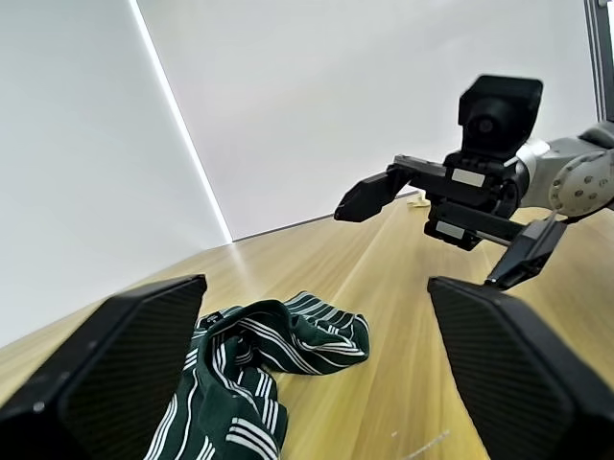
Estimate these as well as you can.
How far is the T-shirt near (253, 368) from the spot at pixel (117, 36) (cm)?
102.8 centimetres
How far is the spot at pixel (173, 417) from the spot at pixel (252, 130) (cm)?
83.1 centimetres
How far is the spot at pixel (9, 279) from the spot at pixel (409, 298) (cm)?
75.4 centimetres
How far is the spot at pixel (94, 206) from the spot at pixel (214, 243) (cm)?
36.6 centimetres
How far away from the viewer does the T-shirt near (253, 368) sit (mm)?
228 millimetres
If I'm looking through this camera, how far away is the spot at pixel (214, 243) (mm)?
1017 millimetres
